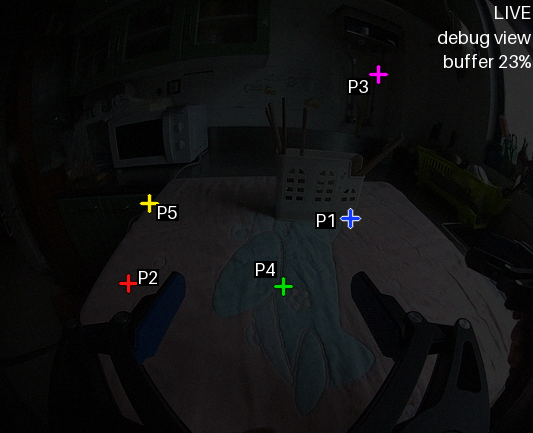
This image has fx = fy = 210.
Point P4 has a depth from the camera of 29.5 cm.
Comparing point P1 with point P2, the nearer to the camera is point P2.
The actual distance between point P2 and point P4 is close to 25.0 cm.
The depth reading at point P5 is 69.5 cm.
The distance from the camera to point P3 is 90.1 cm.
